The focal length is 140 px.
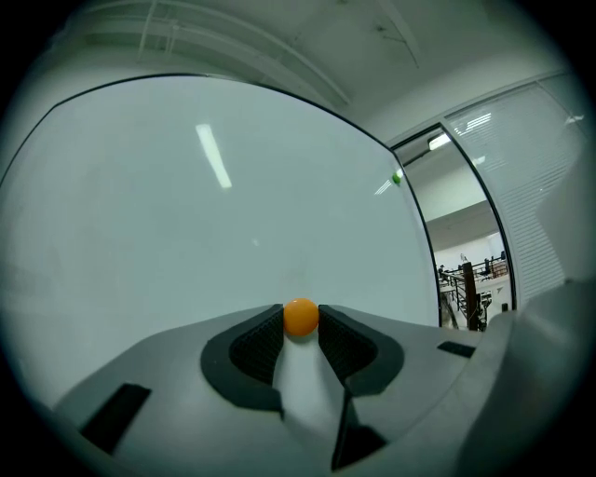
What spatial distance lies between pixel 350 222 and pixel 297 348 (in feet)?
0.477

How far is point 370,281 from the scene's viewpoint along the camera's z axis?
0.153m

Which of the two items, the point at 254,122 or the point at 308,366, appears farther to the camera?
the point at 254,122

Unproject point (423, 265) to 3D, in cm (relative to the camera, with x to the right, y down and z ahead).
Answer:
(25.0, 5.7, 23.4)

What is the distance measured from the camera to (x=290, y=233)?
0.127 metres

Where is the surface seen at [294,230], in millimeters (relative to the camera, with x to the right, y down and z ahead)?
(-6, -6, 130)

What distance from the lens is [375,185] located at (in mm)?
230

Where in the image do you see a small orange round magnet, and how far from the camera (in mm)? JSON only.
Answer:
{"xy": [301, 315], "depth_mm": 98}

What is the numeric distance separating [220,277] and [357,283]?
13.2 centimetres

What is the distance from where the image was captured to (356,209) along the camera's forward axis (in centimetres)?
18.1

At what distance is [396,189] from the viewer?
0.898 feet

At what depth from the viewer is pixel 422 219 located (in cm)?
30.1

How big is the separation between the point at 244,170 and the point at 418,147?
310.7 centimetres

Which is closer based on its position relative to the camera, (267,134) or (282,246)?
(282,246)

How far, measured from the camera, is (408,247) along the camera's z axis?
0.724ft

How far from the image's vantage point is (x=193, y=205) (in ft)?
0.313

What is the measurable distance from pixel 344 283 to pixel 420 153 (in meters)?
3.196

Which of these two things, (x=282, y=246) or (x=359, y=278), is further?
(x=359, y=278)
